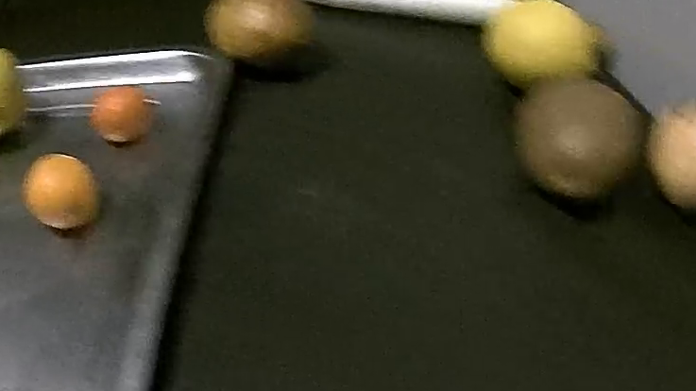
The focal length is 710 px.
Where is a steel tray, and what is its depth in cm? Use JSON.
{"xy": [41, 341], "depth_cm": 26.5}
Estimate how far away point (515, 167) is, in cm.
35.3
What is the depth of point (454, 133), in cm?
37.4
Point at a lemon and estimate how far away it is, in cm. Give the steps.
Pixel: (538, 38)
Edges: (484, 47), (595, 28)
Apparent span = √((595 - 484)² + (47 - 28)²) = 113 px
Physical span ≈ 6.4 cm
Depth = focal length · physical span / apparent span = 710 · 6.4 / 113 = 40.2 cm
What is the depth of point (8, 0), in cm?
52.7
